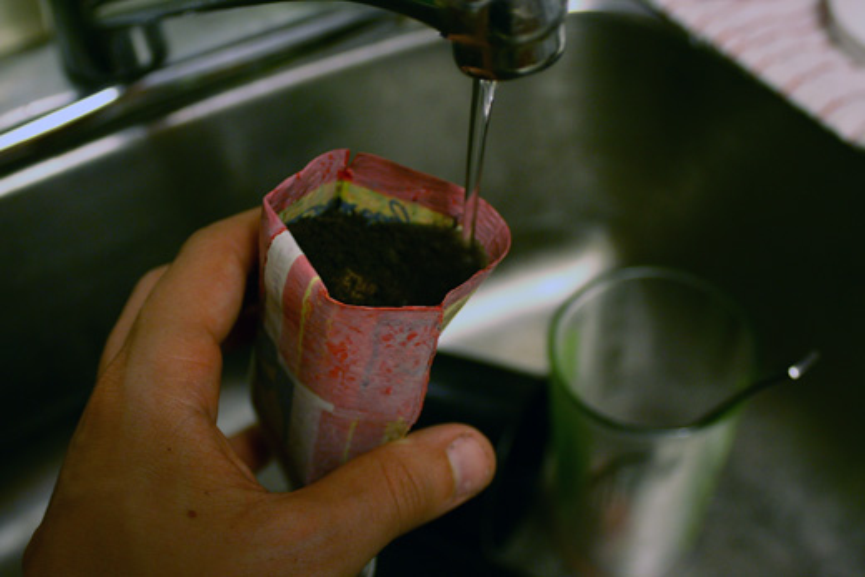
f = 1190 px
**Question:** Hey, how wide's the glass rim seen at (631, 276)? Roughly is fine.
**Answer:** 7 cm

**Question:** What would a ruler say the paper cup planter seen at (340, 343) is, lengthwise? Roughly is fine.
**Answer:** 9 cm

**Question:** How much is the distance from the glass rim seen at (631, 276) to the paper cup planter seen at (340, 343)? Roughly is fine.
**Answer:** 17 cm

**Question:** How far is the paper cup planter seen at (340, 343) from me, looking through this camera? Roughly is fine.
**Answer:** 29 cm

